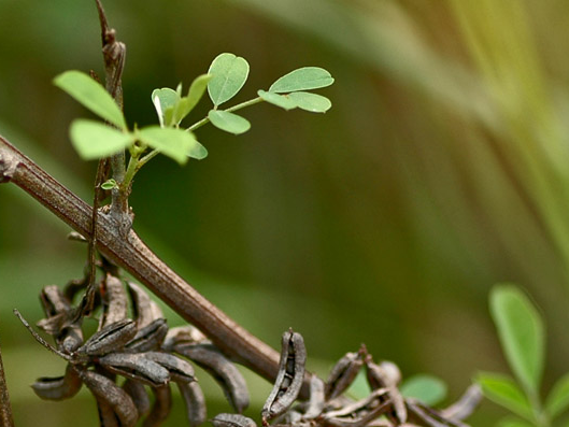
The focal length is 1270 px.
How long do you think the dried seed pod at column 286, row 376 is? close to 0.5 in
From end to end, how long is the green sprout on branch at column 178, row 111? Approximately 1.5 in.
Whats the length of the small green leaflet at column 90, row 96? It comes to about 0.4 in.
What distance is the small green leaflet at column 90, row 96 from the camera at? Close to 6.7 in.
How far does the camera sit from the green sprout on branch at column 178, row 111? That's 7.1 in.
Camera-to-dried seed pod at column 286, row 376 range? 7.8 in.
